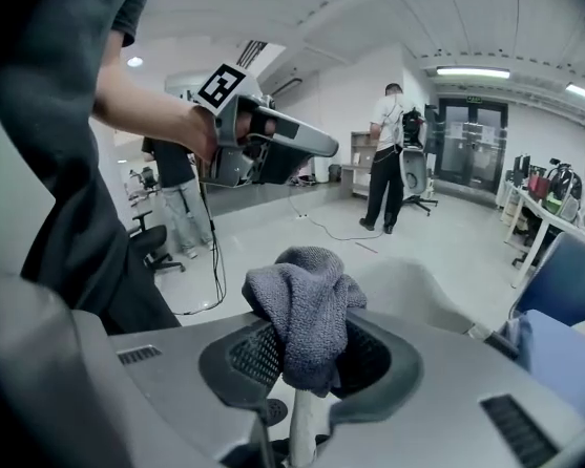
3D distance between the spot at 325,224 and the spot at 222,260: 1.4 m.
the spot at 403,207 camera depth: 2.5 m.
sensor-to-spot at 325,224 distance: 2.2 m.
lens-to-spot at 222,260 distance: 1.7 m.
far object the spot at 296,126 vs the spot at 343,226: The spot at 343,226.
the spot at 429,238 depth: 1.6 m.
